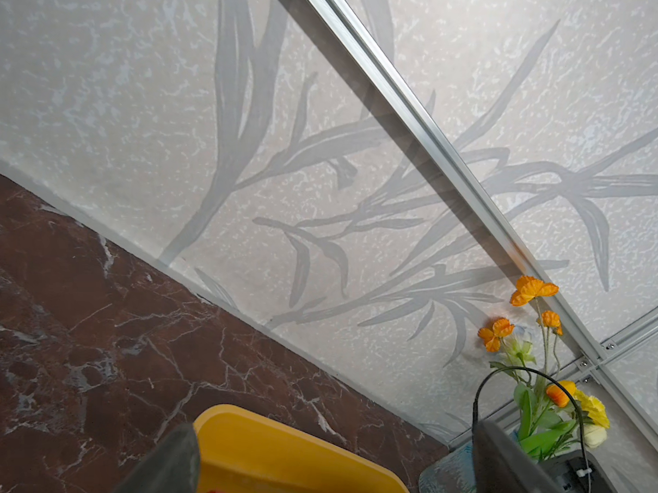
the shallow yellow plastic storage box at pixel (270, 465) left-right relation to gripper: left
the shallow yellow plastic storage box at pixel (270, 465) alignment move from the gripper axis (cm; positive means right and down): [-7.3, 31.7]
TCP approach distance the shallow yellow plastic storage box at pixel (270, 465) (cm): 19.6
